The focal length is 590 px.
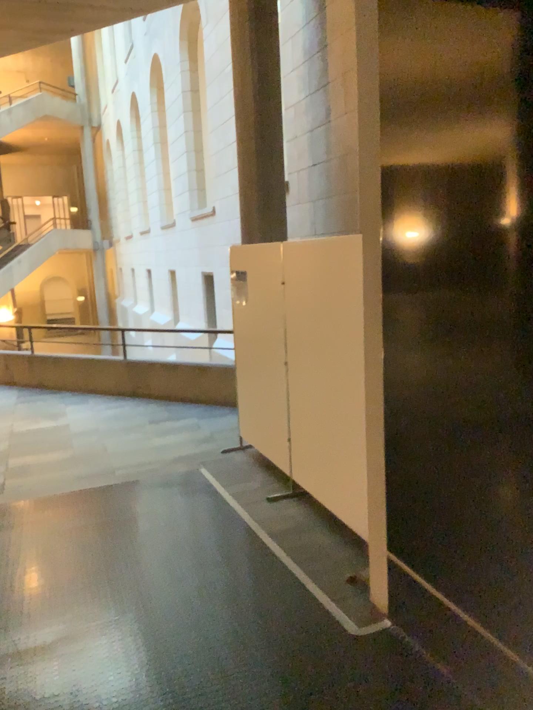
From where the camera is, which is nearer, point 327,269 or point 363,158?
point 363,158

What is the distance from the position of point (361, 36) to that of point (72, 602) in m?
2.97

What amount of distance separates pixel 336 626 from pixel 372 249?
5.51 ft

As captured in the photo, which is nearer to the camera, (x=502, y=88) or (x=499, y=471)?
(x=502, y=88)

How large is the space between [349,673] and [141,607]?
110 cm

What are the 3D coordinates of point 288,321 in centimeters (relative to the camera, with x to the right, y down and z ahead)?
(18, -19, 444)

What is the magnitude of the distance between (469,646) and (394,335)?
1.21m

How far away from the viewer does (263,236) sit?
15.8ft

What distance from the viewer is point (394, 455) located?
8.58 feet

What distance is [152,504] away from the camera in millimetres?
4352

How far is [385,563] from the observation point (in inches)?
108

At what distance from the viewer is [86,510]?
4324 millimetres

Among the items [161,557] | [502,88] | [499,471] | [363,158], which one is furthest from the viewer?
[161,557]

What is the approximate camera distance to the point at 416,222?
7.32 ft

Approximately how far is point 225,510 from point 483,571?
7.88ft

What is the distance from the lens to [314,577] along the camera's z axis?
10.4ft

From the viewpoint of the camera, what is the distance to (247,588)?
304 cm

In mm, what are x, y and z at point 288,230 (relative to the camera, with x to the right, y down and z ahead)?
(172, -860, 4344)

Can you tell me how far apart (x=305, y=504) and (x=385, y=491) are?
1.76 m

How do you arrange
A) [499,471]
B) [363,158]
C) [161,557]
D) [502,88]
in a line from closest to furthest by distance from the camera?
[502,88], [499,471], [363,158], [161,557]

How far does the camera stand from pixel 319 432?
4.02 metres

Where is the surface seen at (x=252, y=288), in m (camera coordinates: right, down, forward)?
(-0.11, -0.49, 4.95)

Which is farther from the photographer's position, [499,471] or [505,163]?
[499,471]
